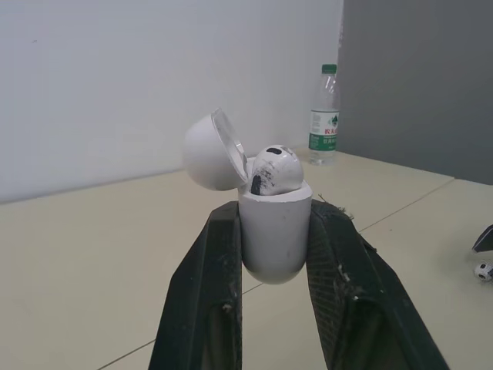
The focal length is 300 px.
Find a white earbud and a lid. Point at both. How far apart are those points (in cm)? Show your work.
White earbud: at (278, 169), depth ≈ 7.8 cm
Lid: at (214, 159), depth ≈ 7.4 cm
Offset across the image ≈ 1.6 cm
Depth offset = 7.8 - 7.4 = 0.4 cm
Total distance = √(offset across the image² + depth offset²) = √(1.6² + 0.4²) = 1.6 cm
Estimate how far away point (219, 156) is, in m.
0.074
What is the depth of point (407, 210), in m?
0.493
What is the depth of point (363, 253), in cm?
6.7
